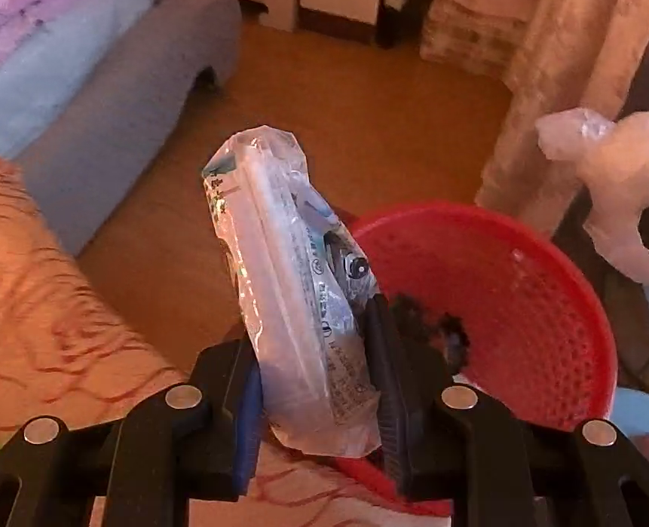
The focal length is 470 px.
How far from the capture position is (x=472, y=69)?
1.401m

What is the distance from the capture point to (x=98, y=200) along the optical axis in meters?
0.890

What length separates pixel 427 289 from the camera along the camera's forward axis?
36.3cm

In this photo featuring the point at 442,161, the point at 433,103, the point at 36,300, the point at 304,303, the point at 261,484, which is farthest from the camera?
the point at 433,103

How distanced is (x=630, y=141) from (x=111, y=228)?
0.998m

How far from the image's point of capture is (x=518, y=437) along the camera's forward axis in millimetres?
70

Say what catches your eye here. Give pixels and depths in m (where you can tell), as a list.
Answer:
- clear printed wrapper (295, 292)
- red basket (528, 300): 0.323 m

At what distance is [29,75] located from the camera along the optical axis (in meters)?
0.669

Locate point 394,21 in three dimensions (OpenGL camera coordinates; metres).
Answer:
(0.246, 0.820, -1.424)

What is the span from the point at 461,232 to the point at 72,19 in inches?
33.40

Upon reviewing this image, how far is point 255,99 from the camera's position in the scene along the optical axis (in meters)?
1.241

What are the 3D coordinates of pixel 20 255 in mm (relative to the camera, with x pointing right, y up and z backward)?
(-159, -1, -208)

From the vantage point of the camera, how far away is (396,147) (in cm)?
117.1

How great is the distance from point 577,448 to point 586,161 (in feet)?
0.447

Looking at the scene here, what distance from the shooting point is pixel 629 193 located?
150 mm

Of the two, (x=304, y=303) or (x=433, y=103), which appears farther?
(x=433, y=103)

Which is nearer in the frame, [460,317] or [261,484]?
[261,484]

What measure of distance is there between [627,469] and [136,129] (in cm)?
103.1
